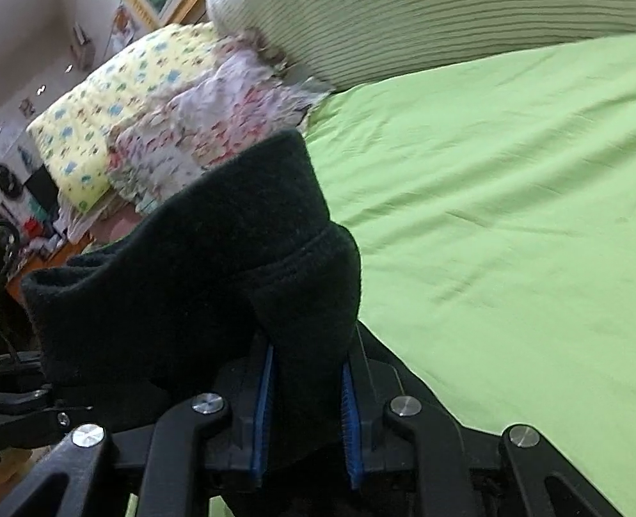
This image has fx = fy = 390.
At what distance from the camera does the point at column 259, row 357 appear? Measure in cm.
9.9 centimeters.
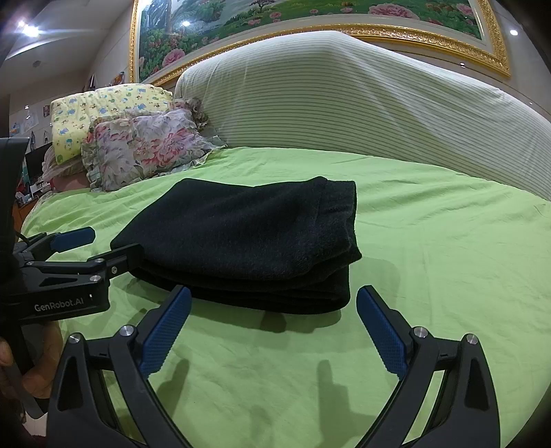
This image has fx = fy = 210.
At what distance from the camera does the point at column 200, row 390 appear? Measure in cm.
11.8 centimeters.
